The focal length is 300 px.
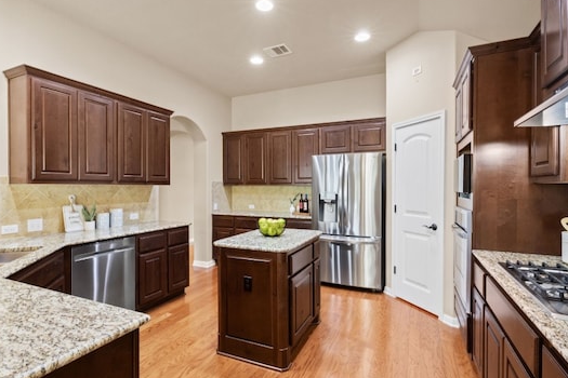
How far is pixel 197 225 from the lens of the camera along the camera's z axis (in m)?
5.21

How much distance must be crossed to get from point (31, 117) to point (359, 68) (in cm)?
399

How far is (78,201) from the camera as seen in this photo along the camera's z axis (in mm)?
3213

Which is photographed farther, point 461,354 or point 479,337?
point 461,354

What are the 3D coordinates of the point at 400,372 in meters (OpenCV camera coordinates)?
(0.87, 1.37, 2.21)

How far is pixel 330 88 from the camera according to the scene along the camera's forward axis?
5.09 metres

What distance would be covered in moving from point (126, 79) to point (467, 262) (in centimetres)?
410

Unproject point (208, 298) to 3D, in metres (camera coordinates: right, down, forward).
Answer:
(-0.94, 1.37, 3.68)

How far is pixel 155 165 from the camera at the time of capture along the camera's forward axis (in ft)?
12.2

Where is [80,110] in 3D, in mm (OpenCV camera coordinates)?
(-1945, -747, 2864)

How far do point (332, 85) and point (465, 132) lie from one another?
295 centimetres

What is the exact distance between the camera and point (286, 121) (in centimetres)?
542

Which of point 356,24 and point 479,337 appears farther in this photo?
point 356,24

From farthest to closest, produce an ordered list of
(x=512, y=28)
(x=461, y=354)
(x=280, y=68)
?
1. (x=280, y=68)
2. (x=512, y=28)
3. (x=461, y=354)

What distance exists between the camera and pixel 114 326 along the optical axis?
90 centimetres

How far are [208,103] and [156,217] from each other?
7.25 feet

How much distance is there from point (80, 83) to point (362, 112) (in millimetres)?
3778

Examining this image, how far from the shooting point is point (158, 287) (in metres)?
3.34

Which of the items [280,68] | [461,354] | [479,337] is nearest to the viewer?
[479,337]

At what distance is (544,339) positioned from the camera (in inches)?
42.2

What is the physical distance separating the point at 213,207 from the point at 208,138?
1203mm

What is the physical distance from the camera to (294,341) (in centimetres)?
236
